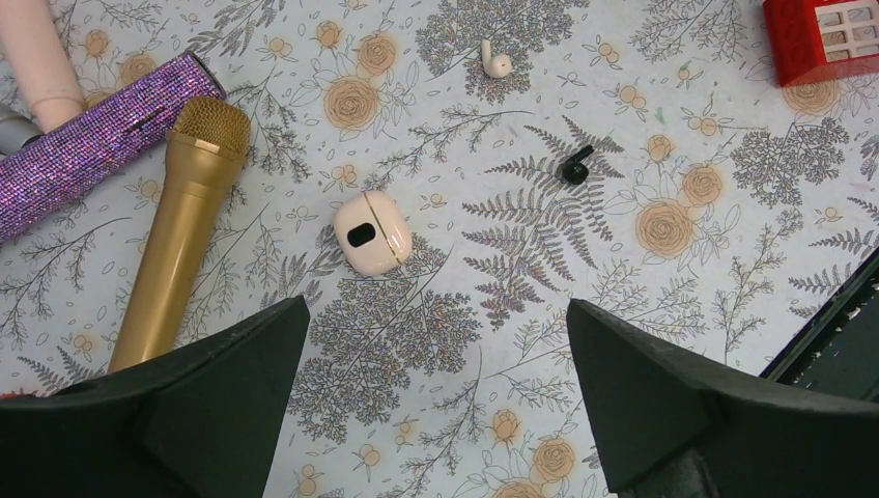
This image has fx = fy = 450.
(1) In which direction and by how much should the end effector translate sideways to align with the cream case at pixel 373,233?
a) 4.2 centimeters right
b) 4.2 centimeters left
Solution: b
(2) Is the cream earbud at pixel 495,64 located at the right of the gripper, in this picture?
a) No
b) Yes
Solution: b
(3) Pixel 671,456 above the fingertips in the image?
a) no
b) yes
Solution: a
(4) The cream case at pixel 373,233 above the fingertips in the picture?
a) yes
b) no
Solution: a
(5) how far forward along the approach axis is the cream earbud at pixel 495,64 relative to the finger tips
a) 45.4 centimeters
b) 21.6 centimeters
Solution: b
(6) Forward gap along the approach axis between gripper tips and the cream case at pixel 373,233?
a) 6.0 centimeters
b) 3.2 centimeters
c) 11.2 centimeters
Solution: c
